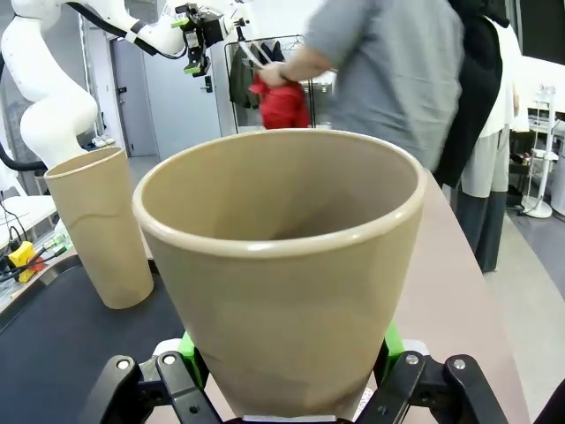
point column 422, row 281 distance from lens:
11.2 inches.
point column 175, row 261 z distance from camera:
2.7 inches.
point column 298, row 268 z distance from camera:
2.5 inches.
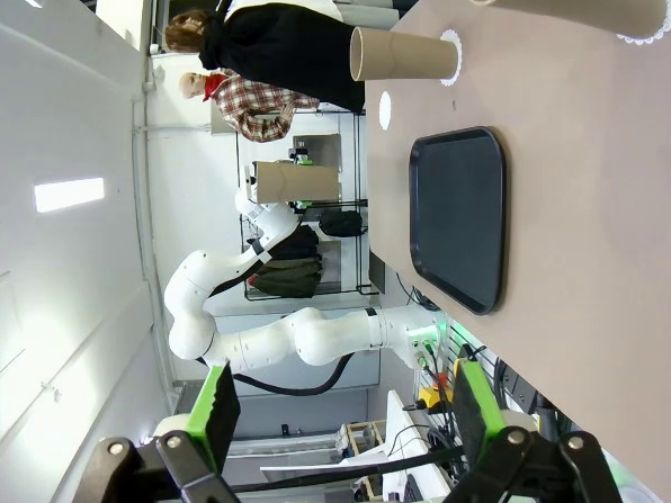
point column 636, row 343 distance from lens:
11.9 inches.
point column 615, row 150 z distance from camera:
12.5 inches.
point column 646, row 252 z distance from camera:
11.4 inches.
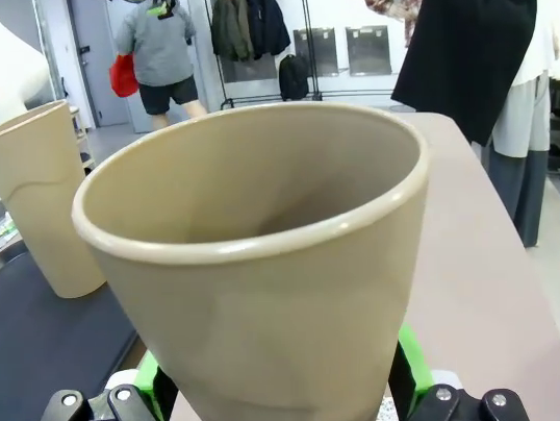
point column 338, row 112 distance from lens:
4.2 inches.
point column 436, row 40 z distance from camera:
45.9 inches.
point column 104, row 342 z distance from camera:
9.8 inches.
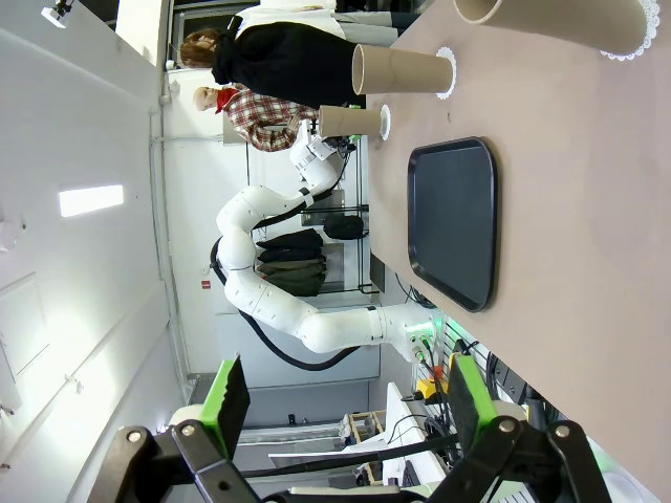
point column 451, row 282 distance from lens:
25.9 inches.
point column 79, row 37 z distance from camera:
85.0 inches.
point column 91, row 272 z distance from camera:
102.0 inches.
